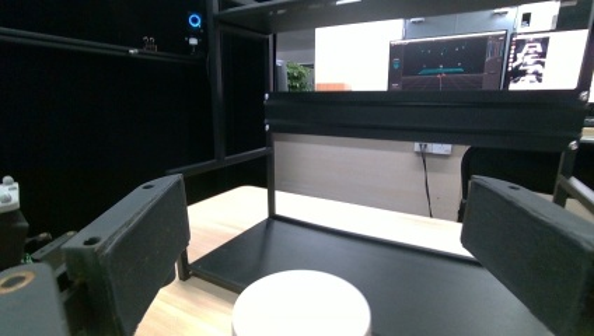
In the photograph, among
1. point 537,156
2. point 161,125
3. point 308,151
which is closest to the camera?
point 537,156

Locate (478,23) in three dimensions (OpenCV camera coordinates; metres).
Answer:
(1.770, -1.414, 2.951)

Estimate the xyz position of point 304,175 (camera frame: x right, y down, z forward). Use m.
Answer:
(0.049, 0.049, 1.929)

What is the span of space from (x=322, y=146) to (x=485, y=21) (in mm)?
2366

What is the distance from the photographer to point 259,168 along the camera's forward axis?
66.47 inches

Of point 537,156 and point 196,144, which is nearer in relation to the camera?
point 537,156

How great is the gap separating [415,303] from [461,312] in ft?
0.142

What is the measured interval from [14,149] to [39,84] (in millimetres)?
230

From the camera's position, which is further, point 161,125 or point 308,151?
point 308,151

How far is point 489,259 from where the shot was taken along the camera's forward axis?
0.087m

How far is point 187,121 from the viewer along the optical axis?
5.316ft

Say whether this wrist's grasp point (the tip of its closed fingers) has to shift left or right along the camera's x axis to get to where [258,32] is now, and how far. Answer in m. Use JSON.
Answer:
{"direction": "left", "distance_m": 0.073}

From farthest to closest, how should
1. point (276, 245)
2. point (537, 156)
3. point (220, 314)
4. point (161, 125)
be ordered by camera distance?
1. point (161, 125)
2. point (537, 156)
3. point (276, 245)
4. point (220, 314)

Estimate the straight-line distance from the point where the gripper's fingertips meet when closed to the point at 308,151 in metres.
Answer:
1.770

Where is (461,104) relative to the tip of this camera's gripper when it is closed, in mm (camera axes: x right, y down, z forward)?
(168, -75, 213)

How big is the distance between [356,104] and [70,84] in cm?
117.5

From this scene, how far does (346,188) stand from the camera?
1.802 metres

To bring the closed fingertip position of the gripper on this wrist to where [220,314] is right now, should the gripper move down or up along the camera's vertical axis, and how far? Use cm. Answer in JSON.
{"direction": "down", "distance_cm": 15.5}

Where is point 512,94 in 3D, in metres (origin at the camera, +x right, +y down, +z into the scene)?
(0.213, -0.073, 0.300)

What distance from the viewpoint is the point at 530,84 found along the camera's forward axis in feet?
5.040

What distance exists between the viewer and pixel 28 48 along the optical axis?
3.247 ft

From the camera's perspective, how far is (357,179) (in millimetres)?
1755

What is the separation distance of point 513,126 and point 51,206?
1366 millimetres

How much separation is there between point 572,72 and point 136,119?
203.8 centimetres

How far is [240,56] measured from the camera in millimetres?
1586

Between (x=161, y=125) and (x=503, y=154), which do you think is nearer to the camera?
(x=503, y=154)

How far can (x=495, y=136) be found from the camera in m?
0.318
